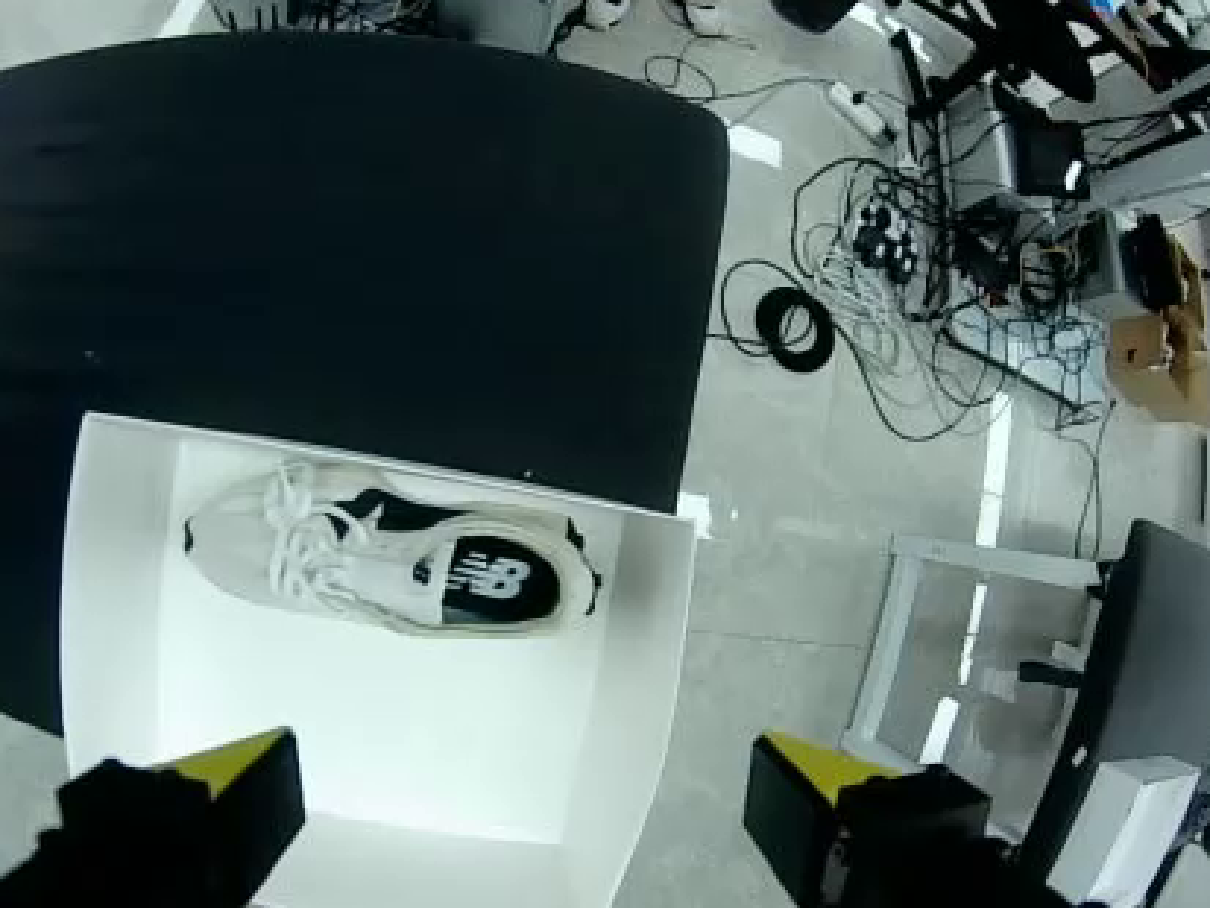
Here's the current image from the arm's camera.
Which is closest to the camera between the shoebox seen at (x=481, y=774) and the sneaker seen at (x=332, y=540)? The sneaker.
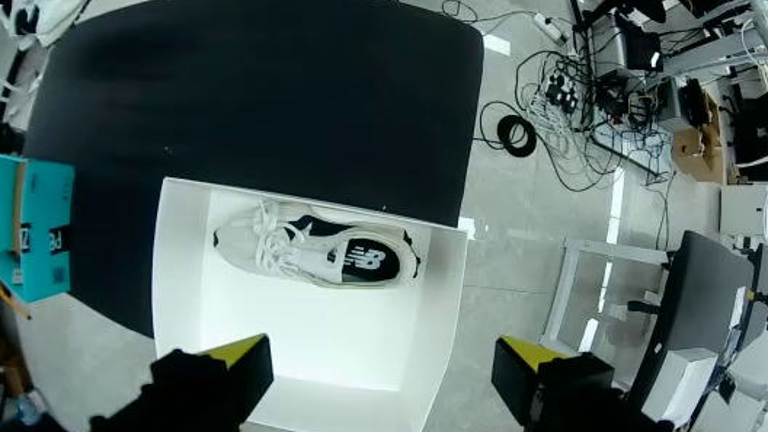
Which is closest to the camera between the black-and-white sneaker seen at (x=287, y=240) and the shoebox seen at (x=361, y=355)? The black-and-white sneaker.
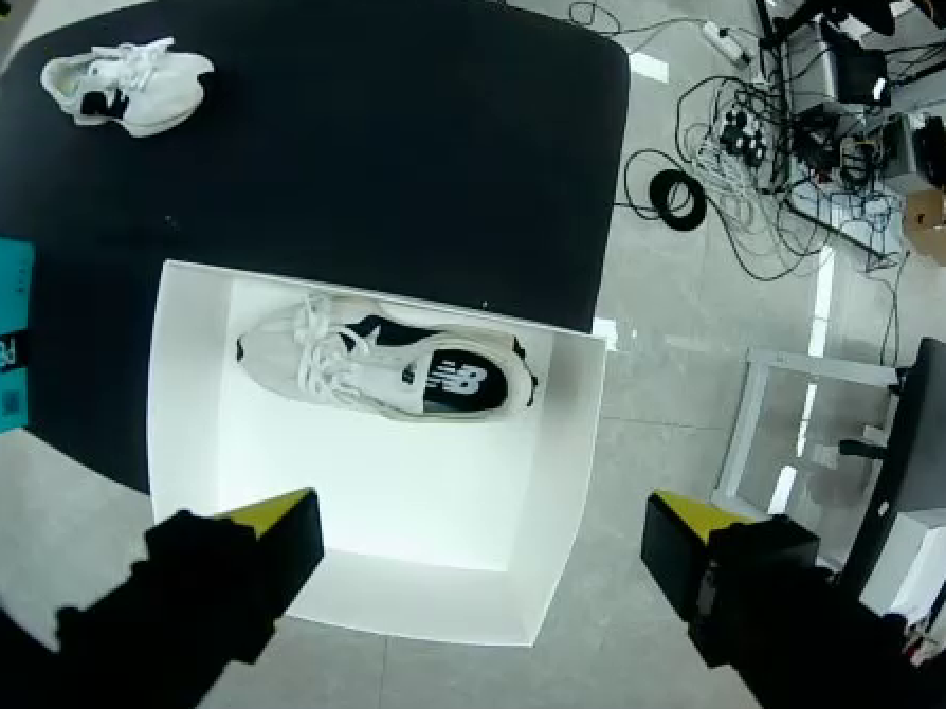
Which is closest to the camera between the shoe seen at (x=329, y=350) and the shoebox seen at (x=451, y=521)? The shoe.
